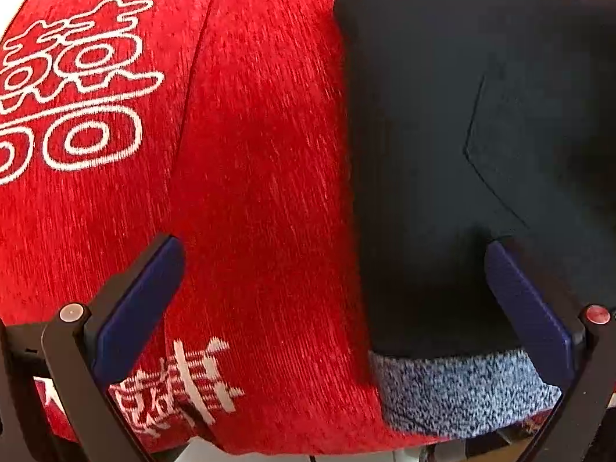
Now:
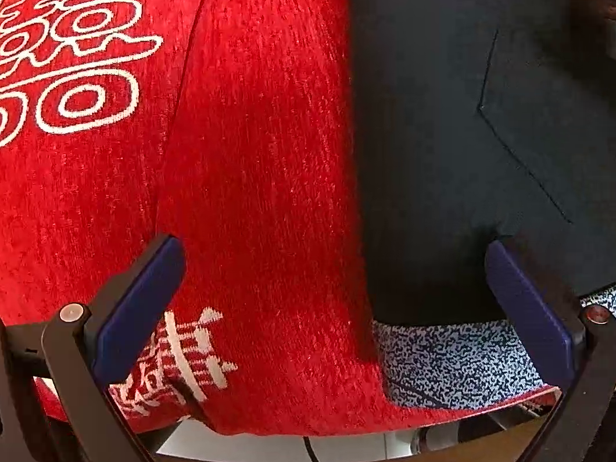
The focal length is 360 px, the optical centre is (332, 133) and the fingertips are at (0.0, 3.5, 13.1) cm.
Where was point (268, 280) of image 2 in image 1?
[272, 312]
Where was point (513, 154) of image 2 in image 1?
[500, 198]
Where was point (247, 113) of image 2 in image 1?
[247, 151]
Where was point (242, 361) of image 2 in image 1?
[248, 387]
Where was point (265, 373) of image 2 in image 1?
[271, 397]
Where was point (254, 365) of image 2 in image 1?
[259, 390]
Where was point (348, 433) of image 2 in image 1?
[352, 451]
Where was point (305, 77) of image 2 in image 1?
[303, 115]
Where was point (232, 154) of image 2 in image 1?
[234, 192]
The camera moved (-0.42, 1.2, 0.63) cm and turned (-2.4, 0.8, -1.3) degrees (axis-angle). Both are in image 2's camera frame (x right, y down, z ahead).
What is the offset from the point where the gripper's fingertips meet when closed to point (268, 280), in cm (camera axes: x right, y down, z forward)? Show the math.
Match in image 1: (272, 312)
Lens distortion: too large to triangulate
Depth by eye ≈ 15.9 cm
Right of the camera ≈ -3.0 cm
Down from the camera ≈ 7.0 cm
Offset = (right, down, depth) - fingertips = (-3.0, 7.0, 15.9) - (0.0, 3.5, 13.1) = (-3.0, 3.5, 2.8) cm
Between the fingers? no
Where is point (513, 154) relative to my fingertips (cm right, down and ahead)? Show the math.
Match in image 1: (500, 198)
Lens distortion: too large to triangulate
Depth by eye ≈ 11.4 cm
Right of the camera ≈ 6.3 cm
Down from the camera ≈ 0.7 cm
Offset = (right, down, depth) - fingertips = (6.3, 0.7, 11.4) - (0.0, 3.5, 13.1) = (6.3, -2.8, -1.7) cm
Between the fingers? no
